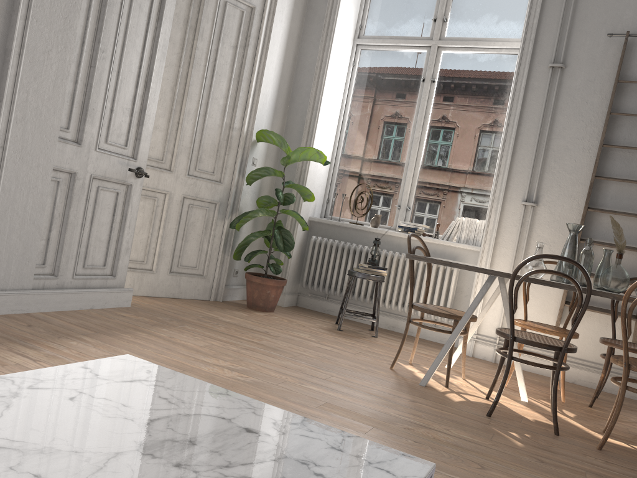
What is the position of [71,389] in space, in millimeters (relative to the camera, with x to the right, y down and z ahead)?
(-515, 304, 1153)

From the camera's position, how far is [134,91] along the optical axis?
3849 millimetres

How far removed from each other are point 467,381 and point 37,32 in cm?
340

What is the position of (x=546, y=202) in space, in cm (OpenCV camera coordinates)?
(188, -34, 455)

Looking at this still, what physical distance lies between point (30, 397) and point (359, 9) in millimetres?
5644

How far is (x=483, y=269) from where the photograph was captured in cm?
310

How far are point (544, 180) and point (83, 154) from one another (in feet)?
11.6

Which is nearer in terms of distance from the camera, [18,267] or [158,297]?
[18,267]

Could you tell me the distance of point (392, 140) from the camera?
569 centimetres

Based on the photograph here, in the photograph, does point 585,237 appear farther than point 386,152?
No

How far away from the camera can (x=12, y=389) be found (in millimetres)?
1090

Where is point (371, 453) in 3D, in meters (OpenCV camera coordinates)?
(0.11, 0.42, 1.11)

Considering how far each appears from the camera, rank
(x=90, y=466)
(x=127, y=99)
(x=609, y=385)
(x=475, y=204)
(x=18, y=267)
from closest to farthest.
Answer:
(x=90, y=466), (x=18, y=267), (x=127, y=99), (x=609, y=385), (x=475, y=204)

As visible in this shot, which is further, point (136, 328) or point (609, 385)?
point (609, 385)

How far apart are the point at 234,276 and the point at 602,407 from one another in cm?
325

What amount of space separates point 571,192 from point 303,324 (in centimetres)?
246

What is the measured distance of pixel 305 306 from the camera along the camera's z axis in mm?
5708

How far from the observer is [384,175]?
570cm

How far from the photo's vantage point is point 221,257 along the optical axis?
5038 mm

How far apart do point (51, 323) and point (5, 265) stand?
0.43 m

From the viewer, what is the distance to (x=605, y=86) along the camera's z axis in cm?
442

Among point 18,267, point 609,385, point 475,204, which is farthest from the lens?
point 475,204

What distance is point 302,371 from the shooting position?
3.17 metres
